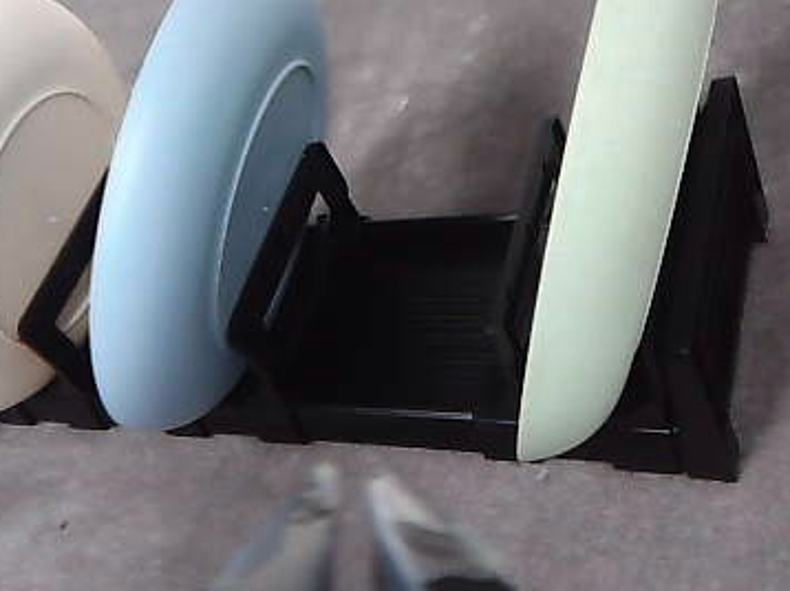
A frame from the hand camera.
I need the distance from the fingertips to the rack located at column 407, row 338. Report lengths in inches.
12.3

